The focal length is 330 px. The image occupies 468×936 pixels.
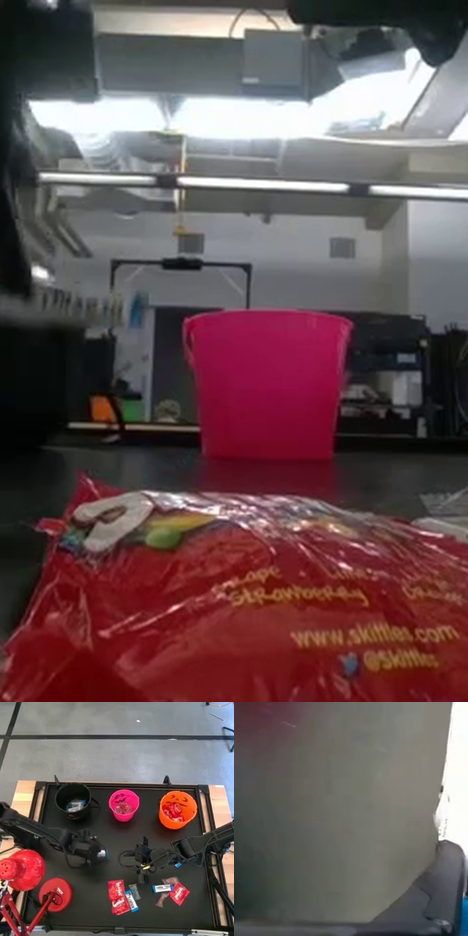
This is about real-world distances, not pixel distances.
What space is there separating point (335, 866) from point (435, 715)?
4.48 inches

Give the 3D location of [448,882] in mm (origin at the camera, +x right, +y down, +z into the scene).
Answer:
(22, 14, 72)

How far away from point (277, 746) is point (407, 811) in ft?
0.323

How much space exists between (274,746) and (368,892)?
0.115m

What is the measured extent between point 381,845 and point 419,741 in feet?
0.228

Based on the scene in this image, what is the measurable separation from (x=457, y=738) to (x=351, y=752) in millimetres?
117

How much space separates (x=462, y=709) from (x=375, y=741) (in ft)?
0.354

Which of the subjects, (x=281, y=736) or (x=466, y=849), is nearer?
(x=466, y=849)

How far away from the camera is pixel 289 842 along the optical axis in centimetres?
22.7

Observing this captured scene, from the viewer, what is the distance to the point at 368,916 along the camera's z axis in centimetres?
20.7

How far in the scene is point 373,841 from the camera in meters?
0.208

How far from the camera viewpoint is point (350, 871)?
8.35 inches

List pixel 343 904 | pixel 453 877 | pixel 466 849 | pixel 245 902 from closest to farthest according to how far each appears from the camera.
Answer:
pixel 453 877
pixel 466 849
pixel 343 904
pixel 245 902

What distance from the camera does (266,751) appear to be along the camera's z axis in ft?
0.772

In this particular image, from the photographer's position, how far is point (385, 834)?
0.674 feet

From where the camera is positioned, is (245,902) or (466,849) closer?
(466,849)

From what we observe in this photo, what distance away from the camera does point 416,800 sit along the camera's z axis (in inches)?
7.87

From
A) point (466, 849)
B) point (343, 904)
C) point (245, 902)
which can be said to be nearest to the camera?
point (466, 849)

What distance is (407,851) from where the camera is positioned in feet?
0.657

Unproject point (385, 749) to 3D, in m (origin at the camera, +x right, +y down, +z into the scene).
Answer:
(0.022, -0.044, 0.208)

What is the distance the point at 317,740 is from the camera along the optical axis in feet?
0.732

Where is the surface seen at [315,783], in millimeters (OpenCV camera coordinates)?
(-21, -23, 222)

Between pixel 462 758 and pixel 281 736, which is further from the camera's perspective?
pixel 281 736
